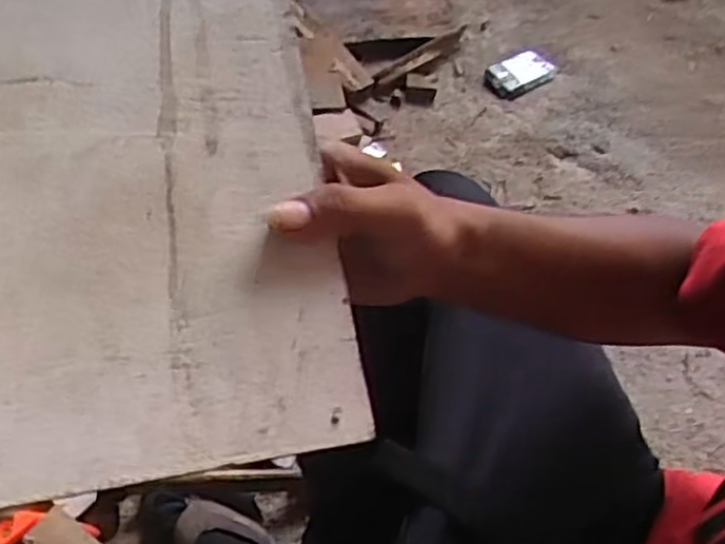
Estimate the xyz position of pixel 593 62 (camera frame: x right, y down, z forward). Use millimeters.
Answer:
(404, -365, 1319)

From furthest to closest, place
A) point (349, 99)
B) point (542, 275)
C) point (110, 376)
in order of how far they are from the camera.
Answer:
point (349, 99)
point (542, 275)
point (110, 376)

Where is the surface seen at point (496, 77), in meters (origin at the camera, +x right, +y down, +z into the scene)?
(0.225, -0.326, 1.266)

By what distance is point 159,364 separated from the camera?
0.274 metres

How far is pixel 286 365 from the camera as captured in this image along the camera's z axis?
0.954 ft

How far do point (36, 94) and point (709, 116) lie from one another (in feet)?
4.019

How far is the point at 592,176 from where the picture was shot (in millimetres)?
1185

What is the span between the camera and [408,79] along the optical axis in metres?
1.238

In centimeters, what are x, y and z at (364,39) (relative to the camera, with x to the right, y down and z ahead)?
(0.3, -38.8, 126.1)

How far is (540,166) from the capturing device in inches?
46.51

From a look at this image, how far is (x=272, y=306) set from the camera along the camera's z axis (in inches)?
11.66

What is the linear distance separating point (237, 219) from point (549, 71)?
111.6cm

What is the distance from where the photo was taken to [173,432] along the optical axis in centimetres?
26.8

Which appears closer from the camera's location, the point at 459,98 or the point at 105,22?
the point at 105,22

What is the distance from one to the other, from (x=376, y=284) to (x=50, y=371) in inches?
6.08

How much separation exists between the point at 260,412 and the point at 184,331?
0.136 ft

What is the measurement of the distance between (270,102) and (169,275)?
9.0 cm

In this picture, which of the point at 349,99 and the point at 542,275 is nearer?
the point at 542,275

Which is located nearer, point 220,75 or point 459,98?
point 220,75

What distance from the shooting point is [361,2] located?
1.286 m

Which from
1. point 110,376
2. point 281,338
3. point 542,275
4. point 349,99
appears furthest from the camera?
point 349,99

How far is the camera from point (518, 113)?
1.236 meters

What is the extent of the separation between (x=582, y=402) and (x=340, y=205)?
0.370 m
